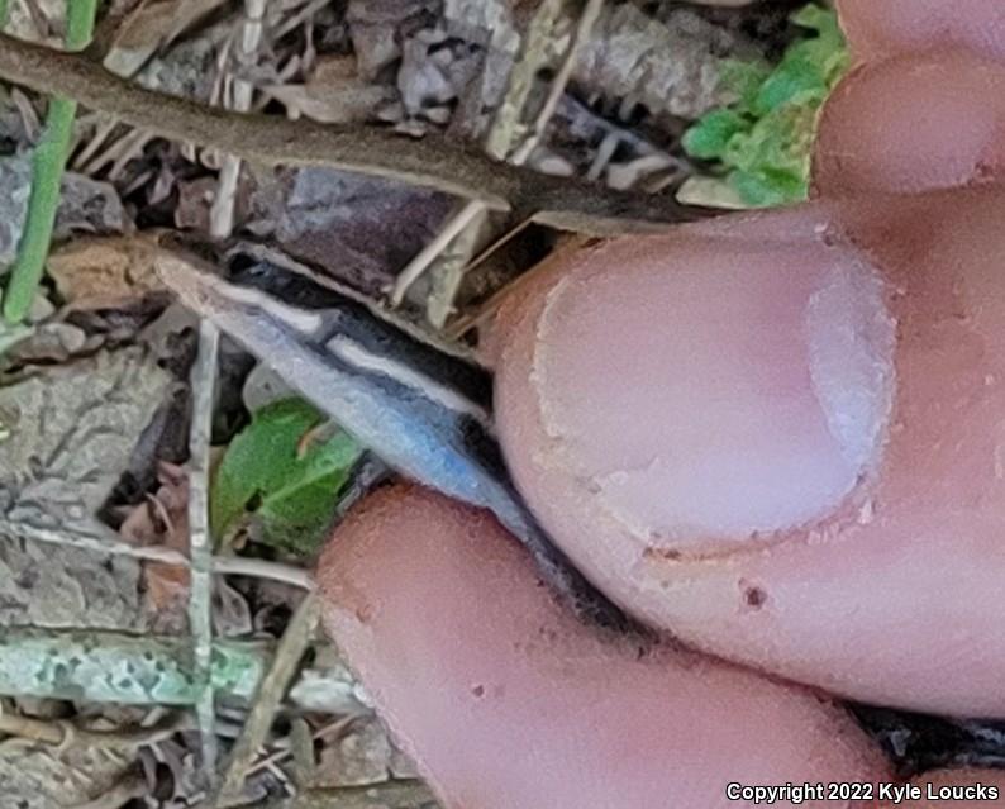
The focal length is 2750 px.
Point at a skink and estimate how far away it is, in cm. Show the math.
Position in the image: (385, 398)
Opposite edges: (161, 253), (628, 622)
Apparent size = sqrt((628 - 161)^2 + (622 - 253)^2) = 595 px
True size ≈ 2.0 cm
Distance from the camera = focal length * true size / apparent size = 2750 * 2.0 / 595 = 9.2 cm
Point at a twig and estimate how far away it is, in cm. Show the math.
Position in the image: (204, 537)
Opposite edges: (204, 320), (212, 780)
Apparent size = sqrt((212 - 204)^2 + (780 - 320)^2) = 460 px
True size ≈ 2.2 cm
Distance from the camera = focal length * true size / apparent size = 2750 * 2.2 / 460 = 13.2 cm
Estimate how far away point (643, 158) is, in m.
0.133
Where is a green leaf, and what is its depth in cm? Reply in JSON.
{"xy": [282, 476], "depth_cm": 12.6}
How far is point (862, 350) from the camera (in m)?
0.090
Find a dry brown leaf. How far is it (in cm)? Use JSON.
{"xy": [165, 534], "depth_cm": 13.3}
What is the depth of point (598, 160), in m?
0.133
